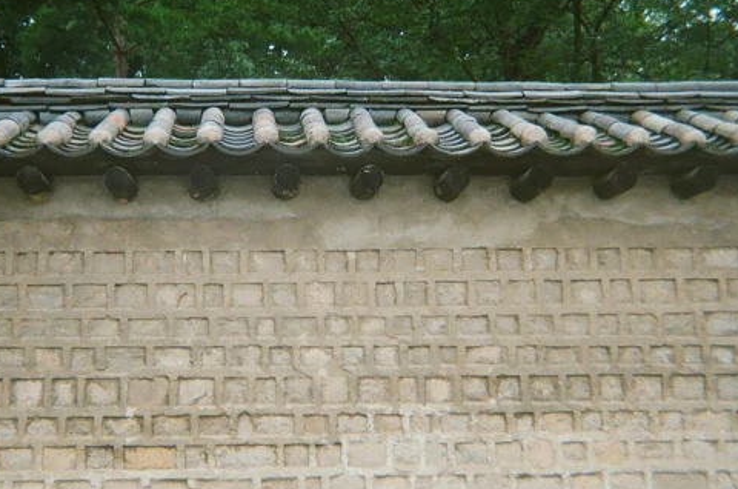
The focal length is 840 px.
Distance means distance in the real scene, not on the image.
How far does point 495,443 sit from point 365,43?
9330mm

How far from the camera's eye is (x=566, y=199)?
5.31m

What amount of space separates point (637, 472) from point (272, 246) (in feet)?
8.24

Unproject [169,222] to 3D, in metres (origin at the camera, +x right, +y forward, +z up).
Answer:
(-1.20, 4.99, 0.13)

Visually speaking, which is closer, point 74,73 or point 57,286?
point 57,286

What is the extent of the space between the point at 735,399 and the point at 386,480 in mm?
2142

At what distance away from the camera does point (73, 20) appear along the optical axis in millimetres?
14069

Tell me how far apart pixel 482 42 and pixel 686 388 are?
935 centimetres

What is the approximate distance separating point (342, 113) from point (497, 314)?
1601 mm

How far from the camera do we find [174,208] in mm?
4998

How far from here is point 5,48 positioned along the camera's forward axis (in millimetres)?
16102

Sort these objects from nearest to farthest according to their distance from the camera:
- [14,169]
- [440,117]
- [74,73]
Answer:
[14,169]
[440,117]
[74,73]

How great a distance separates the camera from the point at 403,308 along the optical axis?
5.09m

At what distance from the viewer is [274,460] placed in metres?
4.88

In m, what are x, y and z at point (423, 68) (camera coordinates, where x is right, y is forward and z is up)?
(0.84, 13.23, 2.74)

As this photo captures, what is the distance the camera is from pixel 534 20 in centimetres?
1360

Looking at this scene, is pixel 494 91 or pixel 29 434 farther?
pixel 494 91

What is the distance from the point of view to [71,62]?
15.1 m

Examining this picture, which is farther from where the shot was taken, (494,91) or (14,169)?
(494,91)

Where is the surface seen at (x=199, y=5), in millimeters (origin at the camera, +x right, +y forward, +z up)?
(-2752, 13413, 3878)

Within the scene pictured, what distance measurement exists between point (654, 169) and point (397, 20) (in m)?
8.77

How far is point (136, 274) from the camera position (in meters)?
4.93

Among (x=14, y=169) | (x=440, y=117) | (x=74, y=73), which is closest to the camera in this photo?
(x=14, y=169)
